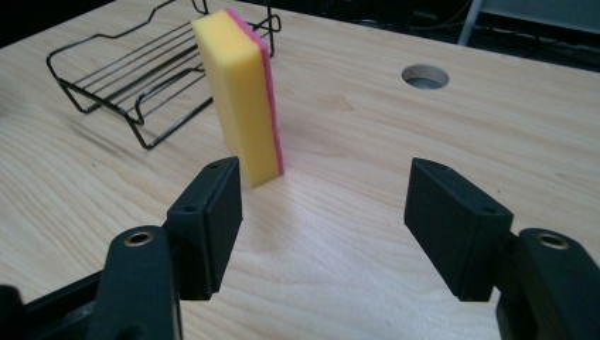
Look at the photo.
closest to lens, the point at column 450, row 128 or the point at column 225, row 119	The point at column 225, row 119
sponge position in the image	column 241, row 91
